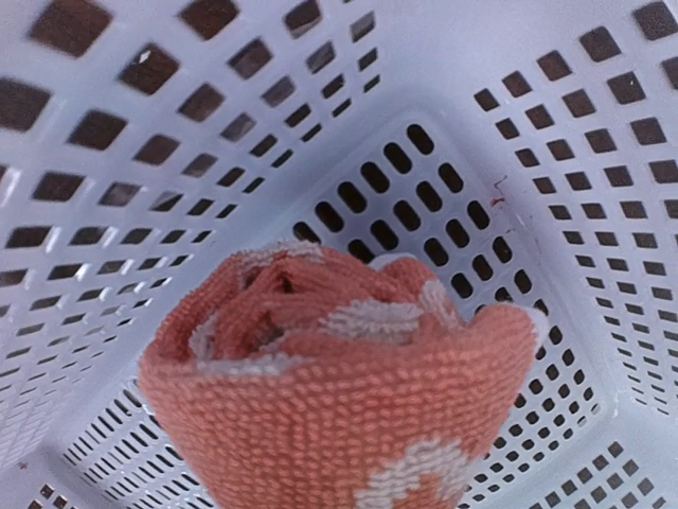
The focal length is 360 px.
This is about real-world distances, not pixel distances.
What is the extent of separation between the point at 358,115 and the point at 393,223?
0.038 metres

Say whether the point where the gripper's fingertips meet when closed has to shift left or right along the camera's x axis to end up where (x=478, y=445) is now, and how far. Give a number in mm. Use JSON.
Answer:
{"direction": "right", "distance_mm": 23}

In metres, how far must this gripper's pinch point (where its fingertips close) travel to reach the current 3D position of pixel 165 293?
0.075

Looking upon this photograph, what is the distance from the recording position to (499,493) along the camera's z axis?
151 millimetres

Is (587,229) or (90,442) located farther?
(90,442)

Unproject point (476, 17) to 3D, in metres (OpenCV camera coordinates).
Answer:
(0.030, -0.053, 0.066)

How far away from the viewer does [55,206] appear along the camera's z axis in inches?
1.58

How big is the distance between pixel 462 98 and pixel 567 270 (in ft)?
0.234

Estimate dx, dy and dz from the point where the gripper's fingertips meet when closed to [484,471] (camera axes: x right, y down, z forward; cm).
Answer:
(6.7, 5.2, 5.2)

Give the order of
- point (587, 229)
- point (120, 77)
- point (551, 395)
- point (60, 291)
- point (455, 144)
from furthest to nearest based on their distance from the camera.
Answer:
1. point (551, 395)
2. point (455, 144)
3. point (587, 229)
4. point (60, 291)
5. point (120, 77)

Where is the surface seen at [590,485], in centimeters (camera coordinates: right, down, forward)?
(12.5, 11.8, 12.6)

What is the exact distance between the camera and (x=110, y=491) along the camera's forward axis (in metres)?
0.152

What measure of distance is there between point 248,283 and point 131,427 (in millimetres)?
128

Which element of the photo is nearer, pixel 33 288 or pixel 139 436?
pixel 33 288

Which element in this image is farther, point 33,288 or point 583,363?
point 583,363

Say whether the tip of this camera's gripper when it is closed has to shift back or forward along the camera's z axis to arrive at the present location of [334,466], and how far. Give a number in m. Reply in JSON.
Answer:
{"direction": "back", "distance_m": 0.043}

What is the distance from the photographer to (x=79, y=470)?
0.148 metres

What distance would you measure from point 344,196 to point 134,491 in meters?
0.202

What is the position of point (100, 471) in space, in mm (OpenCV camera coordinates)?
(-142, 127, 147)

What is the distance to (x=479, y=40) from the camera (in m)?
0.072

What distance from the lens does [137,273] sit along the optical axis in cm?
8.1

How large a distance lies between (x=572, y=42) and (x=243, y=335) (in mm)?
87

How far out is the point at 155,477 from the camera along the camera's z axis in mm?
148

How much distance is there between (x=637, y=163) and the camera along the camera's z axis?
6.1 cm

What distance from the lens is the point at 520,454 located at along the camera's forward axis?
0.472 feet

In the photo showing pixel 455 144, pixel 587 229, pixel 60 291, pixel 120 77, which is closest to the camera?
pixel 120 77

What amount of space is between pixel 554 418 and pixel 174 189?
179mm
